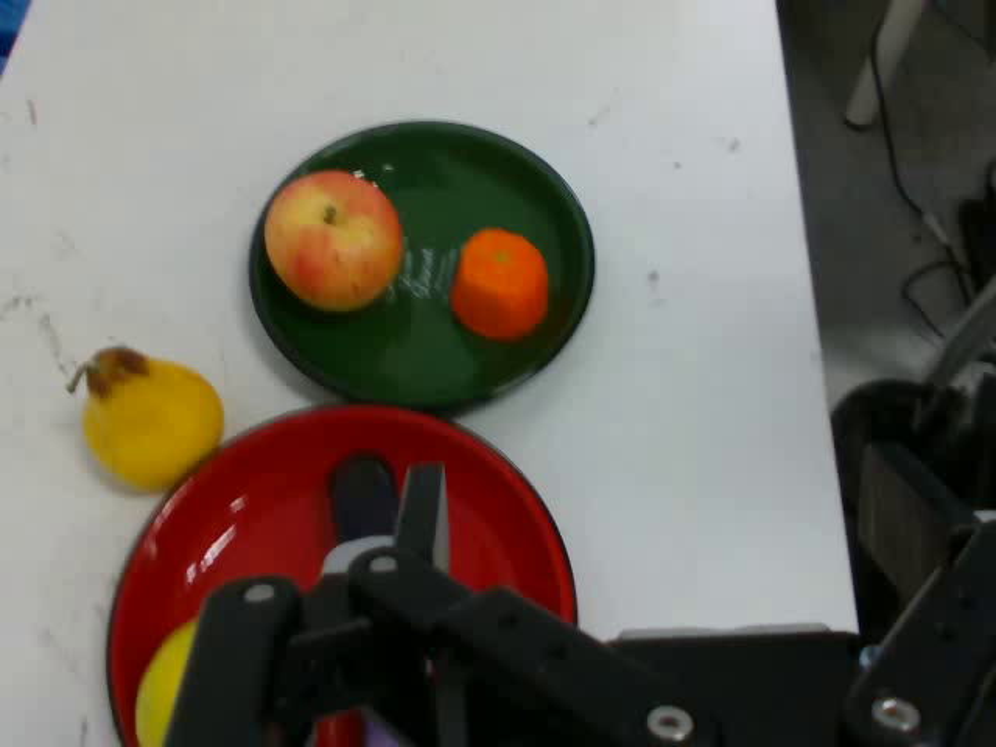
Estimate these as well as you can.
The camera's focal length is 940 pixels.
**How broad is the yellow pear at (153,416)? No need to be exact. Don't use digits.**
three inches

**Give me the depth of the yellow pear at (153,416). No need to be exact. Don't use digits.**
twenty inches

